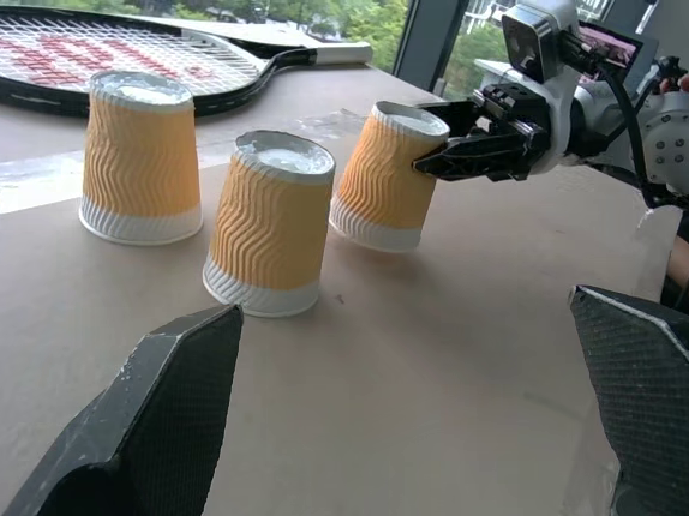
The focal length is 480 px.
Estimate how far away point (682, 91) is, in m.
0.34
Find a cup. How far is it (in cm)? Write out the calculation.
Pixel: (141, 201)
Edge pixels: (141, 73), (141, 244)
Size in the image = 244 − 73 = 171 px
True size ≈ 10.0 cm
Distance from the camera = focal length × true size ÷ size in the image = 480 × 10.0 ÷ 171 = 28.1 cm
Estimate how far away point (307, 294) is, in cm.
29.1
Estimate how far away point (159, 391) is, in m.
0.07
